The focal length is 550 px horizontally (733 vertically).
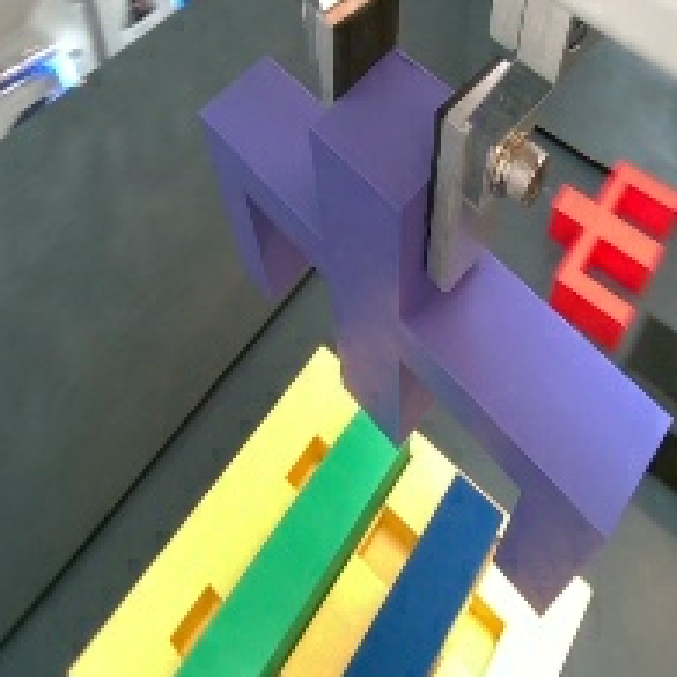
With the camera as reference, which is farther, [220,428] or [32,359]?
[220,428]

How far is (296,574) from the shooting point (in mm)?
329

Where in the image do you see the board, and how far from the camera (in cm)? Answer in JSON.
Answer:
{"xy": [230, 560], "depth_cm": 36.1}

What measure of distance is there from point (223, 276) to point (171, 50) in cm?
14.6

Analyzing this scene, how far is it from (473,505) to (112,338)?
28.5 cm

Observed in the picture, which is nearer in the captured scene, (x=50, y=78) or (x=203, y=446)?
(x=203, y=446)

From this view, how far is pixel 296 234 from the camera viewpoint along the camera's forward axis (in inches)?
7.31

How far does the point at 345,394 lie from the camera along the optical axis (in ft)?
1.351

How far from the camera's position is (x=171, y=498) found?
440mm

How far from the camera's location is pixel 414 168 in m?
0.131

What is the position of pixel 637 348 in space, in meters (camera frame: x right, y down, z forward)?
(0.261, 0.007, 0.460)

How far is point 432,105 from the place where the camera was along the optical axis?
0.457 feet

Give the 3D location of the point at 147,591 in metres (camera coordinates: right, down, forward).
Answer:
(-0.121, 0.120, 0.355)

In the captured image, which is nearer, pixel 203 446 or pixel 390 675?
pixel 390 675

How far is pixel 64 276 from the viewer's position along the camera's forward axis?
1.342ft

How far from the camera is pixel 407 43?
596 millimetres

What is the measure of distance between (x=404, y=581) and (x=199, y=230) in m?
0.275

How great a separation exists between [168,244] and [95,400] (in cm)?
10.7
